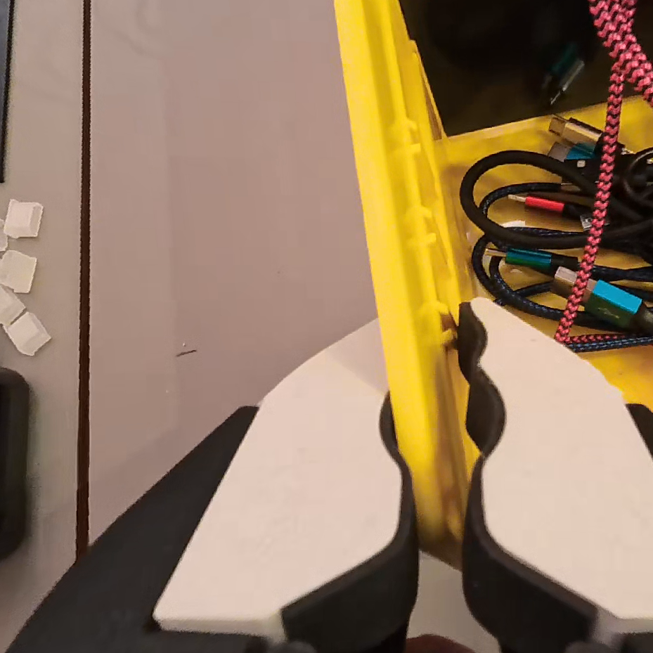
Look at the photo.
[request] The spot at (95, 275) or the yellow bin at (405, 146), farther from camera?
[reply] the spot at (95, 275)
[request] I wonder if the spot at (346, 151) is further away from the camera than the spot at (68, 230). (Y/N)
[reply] N
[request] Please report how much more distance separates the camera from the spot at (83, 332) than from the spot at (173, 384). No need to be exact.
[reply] 4 cm
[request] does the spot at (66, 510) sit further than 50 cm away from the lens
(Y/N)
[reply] N
